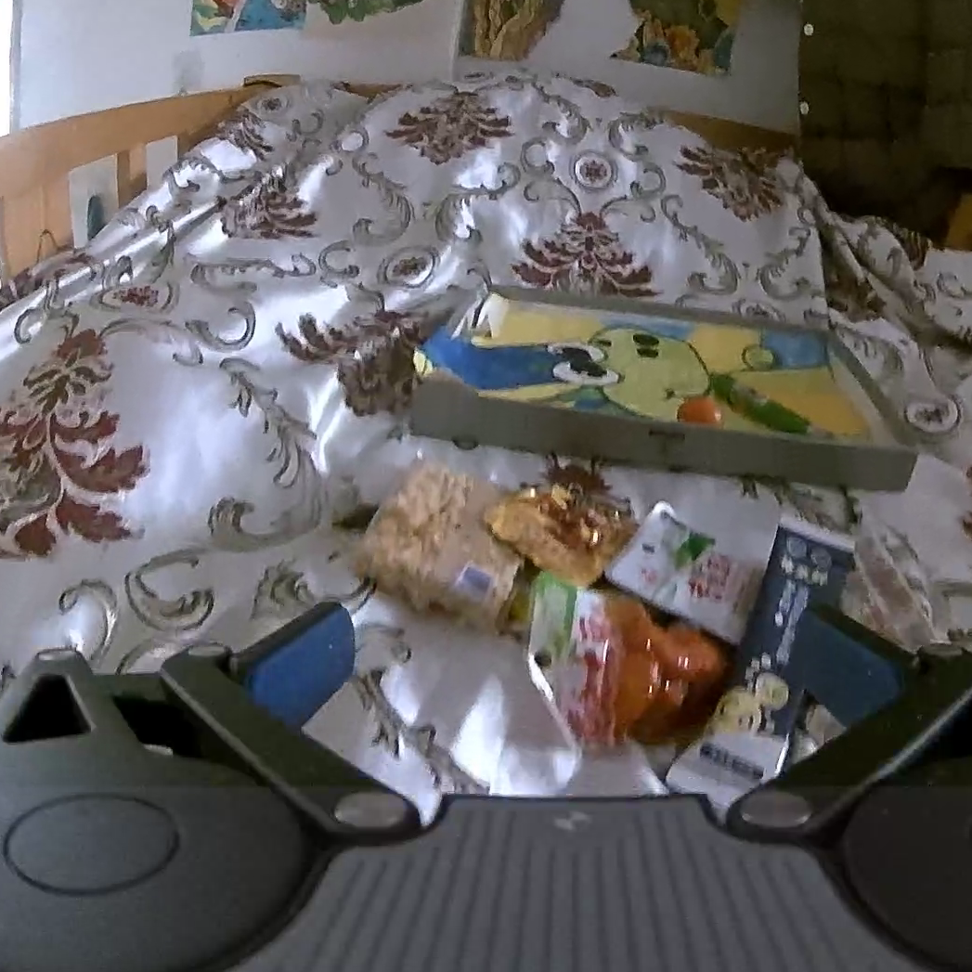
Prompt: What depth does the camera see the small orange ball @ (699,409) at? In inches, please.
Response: 18.3 inches

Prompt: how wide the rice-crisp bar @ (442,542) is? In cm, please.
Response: 7.2 centimetres

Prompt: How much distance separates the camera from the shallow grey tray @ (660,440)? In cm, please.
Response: 43.6 centimetres

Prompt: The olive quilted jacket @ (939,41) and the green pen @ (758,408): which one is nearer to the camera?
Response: the green pen

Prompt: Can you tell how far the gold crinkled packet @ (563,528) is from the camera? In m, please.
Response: 0.351 metres

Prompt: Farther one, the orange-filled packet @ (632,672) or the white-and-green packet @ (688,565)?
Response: the white-and-green packet

